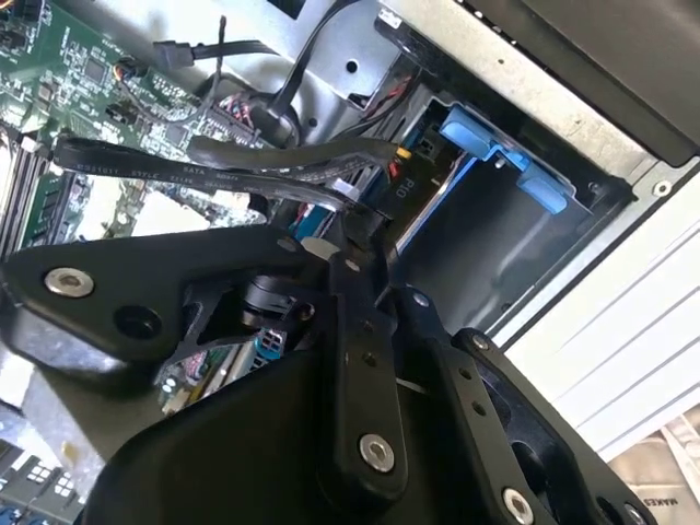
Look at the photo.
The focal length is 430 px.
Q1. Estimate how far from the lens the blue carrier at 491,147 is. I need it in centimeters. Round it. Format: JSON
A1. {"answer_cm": 14}

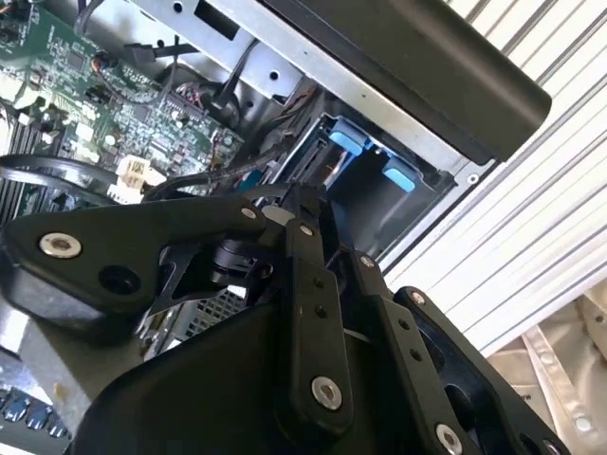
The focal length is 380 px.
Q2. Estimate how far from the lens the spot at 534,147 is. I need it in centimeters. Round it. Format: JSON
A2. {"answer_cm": 32}

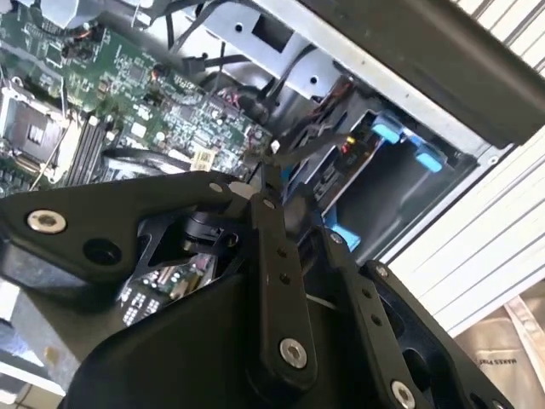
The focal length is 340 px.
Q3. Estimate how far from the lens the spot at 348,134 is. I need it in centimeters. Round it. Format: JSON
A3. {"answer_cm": 19}

